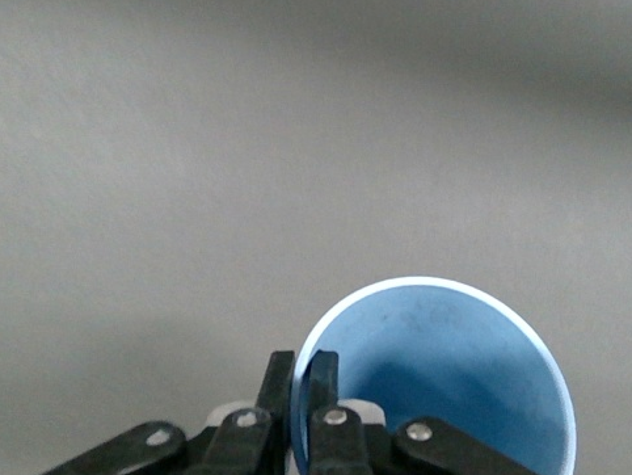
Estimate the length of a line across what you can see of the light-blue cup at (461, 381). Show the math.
Physical size ≈ 7.9 cm
Edge pixels: (295, 375), (565, 385)
Size in the image = √((565 − 295)² + (385 − 375)²) = 270 px
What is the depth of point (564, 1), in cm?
40.3
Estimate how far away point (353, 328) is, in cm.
17.4
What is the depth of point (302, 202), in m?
0.357
